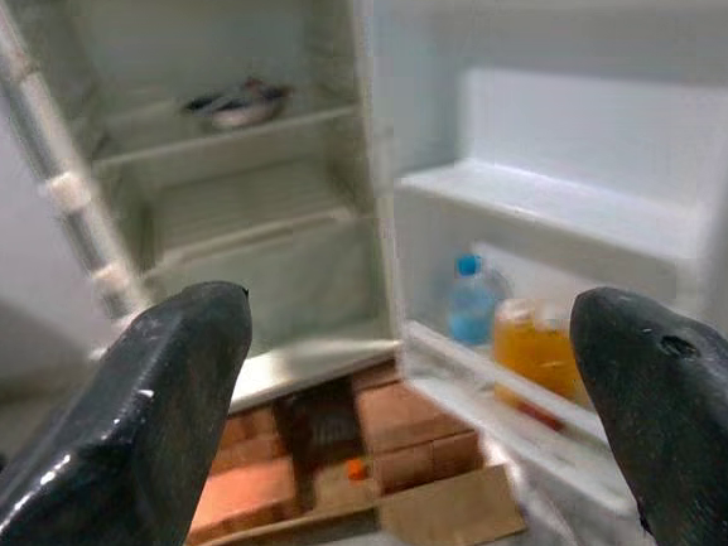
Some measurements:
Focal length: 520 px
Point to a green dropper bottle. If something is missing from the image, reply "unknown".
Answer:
unknown
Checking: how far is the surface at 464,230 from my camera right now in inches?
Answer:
About 25.6 inches
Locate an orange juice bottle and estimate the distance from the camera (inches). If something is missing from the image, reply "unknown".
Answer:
538,347, 23.5 inches
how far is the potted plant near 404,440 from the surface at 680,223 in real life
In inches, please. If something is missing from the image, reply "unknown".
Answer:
unknown
